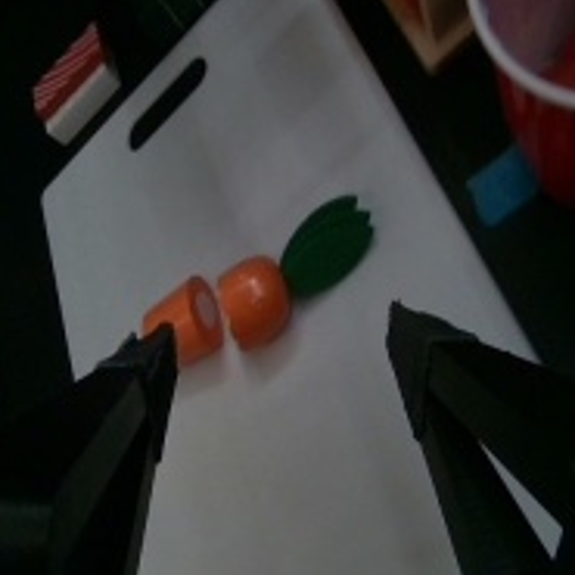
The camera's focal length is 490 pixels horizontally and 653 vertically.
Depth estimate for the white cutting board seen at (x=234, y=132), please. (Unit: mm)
Around 347 mm
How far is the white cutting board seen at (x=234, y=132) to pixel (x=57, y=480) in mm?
Around 293 mm
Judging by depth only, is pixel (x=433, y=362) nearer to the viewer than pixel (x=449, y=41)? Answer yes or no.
Yes
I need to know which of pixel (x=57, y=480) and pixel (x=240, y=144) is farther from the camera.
Pixel (x=240, y=144)
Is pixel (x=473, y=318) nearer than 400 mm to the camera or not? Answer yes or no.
Yes
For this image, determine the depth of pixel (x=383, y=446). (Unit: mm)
Around 263 mm
